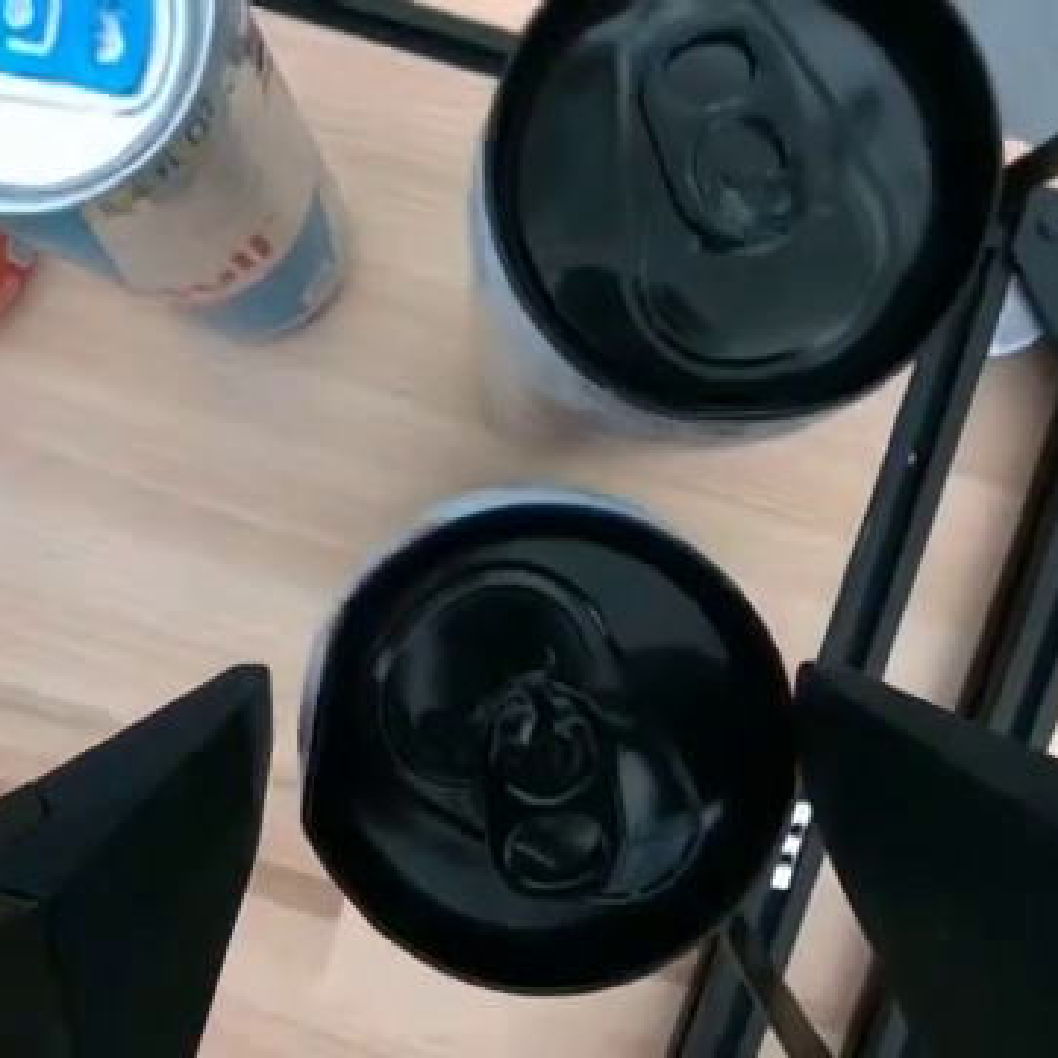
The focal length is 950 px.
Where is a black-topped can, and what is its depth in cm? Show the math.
Position in the image: (733, 210)
Endpoints: (471, 220), (991, 220)
Apparent size = 991 − 471 = 520 px
True size ≈ 5.7 cm
Distance = focal length × true size / apparent size = 950 × 5.7 / 520 = 10.4 cm
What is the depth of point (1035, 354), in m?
0.285
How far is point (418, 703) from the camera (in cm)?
11.1
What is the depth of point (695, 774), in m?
0.111
